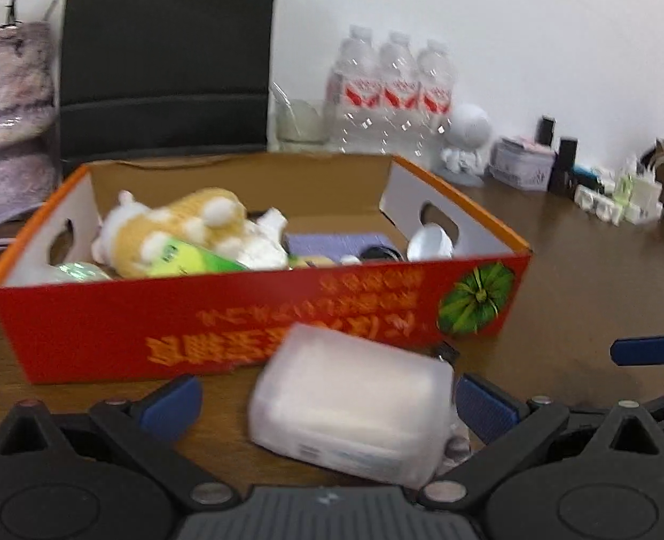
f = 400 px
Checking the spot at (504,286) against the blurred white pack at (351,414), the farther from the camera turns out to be the spot at (504,286).
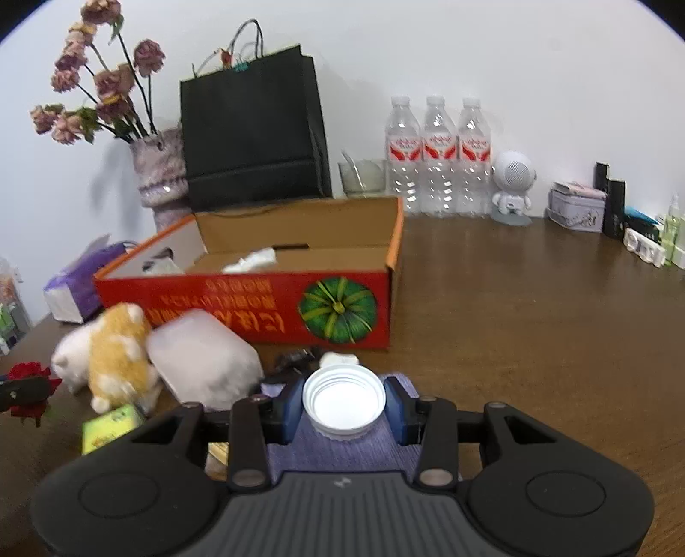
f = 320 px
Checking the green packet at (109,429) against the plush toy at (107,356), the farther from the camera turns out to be the plush toy.
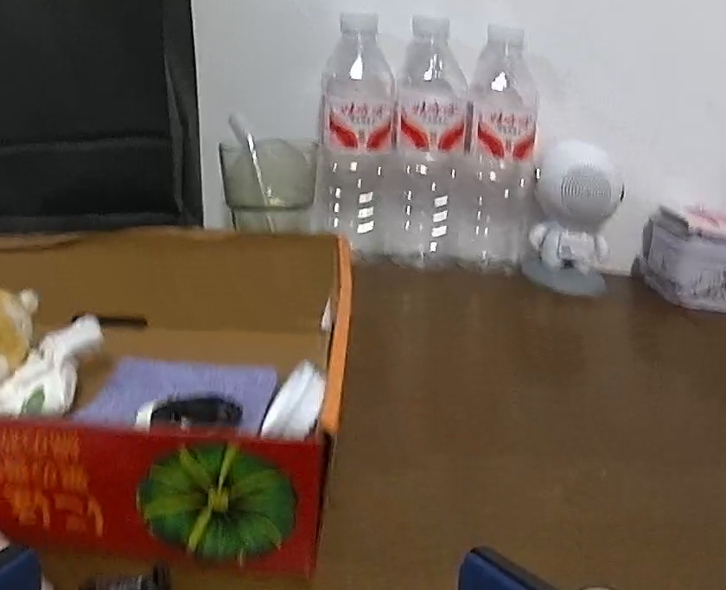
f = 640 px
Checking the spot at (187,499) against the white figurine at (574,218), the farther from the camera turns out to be the white figurine at (574,218).
